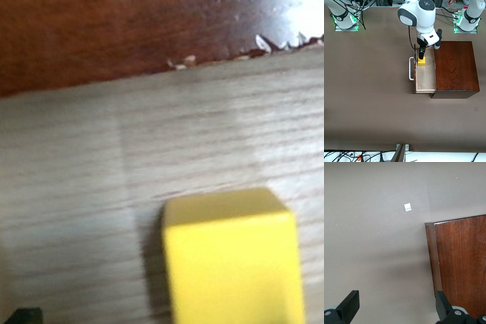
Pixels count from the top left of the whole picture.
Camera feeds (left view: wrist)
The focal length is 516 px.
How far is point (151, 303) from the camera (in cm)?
23.6
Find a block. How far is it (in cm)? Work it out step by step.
Pixel: (233, 267)
Opposite edges: (168, 276), (300, 259)
Apparent size = √((300 - 168)² + (276 - 259)²) = 133 px
True size ≈ 5.0 cm
Distance from the camera = focal length · true size / apparent size = 516 · 5.0 / 133 = 19.4 cm
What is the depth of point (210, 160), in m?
0.232
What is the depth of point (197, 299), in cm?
19.0
